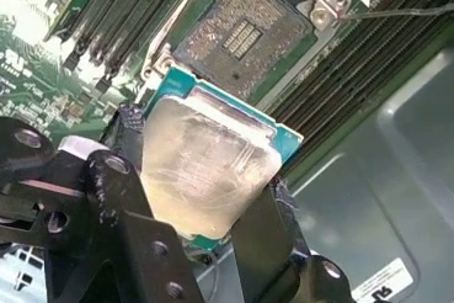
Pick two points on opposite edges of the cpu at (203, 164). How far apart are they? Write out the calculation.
Actual size ≈ 4.0 cm
Opposite edges: (143, 130), (256, 195)
Size in the image = √((256 − 143)² + (195 − 130)²) = 130 px
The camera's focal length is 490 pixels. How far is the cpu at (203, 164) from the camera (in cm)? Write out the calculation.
Distance from the camera = focal length × actual size / size in the image = 490 × 4.0 / 130 = 15.1 cm
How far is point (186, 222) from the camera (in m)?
0.158
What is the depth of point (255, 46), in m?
0.265
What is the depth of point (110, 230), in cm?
9.2
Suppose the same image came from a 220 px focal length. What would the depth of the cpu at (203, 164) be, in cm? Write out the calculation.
Distance from the camera = focal length × actual size / size in the image = 220 × 4.0 / 130 = 6.8 cm
